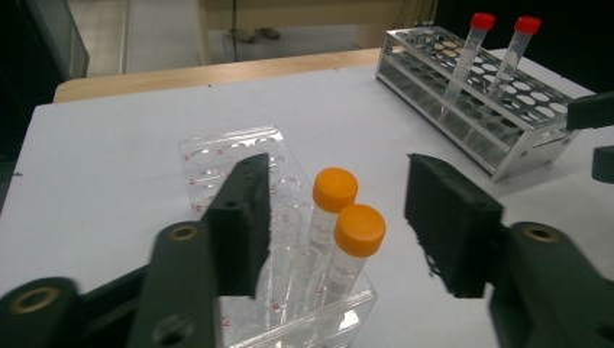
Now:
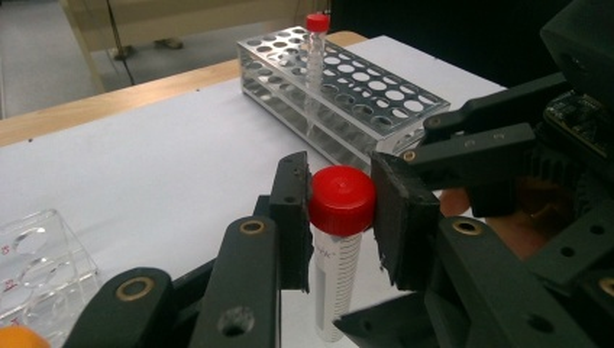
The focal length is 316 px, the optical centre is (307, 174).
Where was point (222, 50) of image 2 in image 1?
[314, 45]
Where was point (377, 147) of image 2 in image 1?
[522, 136]
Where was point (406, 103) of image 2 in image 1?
[551, 105]
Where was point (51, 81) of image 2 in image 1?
[165, 52]
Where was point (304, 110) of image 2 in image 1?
[443, 99]
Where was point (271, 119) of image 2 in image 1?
[402, 104]
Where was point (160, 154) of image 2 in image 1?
[310, 114]
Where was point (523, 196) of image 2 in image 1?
out of view
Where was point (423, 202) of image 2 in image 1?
on the gripper
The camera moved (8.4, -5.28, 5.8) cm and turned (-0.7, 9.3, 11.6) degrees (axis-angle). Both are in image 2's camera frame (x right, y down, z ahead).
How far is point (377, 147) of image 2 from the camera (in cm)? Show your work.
In image 1: (522, 136)
Lens distortion: small
Corrected for the turn = (522, 136) rotated by (0.7, -9.3, -11.6) degrees = (444, 102)
Disparity in x = 444 - 377 = 67 px
Pixels from centre = 444 - 307 = 137 px
Depth = (focal length · move right - pixels from centre · move ahead) / disparity = (316 · 8.4 - 137 · 5.8) / 67 = (2654.4 - 794.6) / 67 = 1859.8 / 67 = 27.8 cm
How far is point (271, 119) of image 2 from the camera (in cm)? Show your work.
In image 1: (402, 104)
Lens distortion: small
Corrected for the turn = (402, 104) rotated by (0.7, -9.3, -11.6) degrees = (333, 90)
Disparity in x = 333 - 271 = 62 px
Pixels from centre = 333 - 307 = 26 px
Depth = (focal length · move right - pixels from centre · move ahead) / disparity = (316 · 8.4 - 26 · 5.8) / 62 = (2654.4 - 150.8) / 62 = 2503.6 / 62 = 40.4 cm
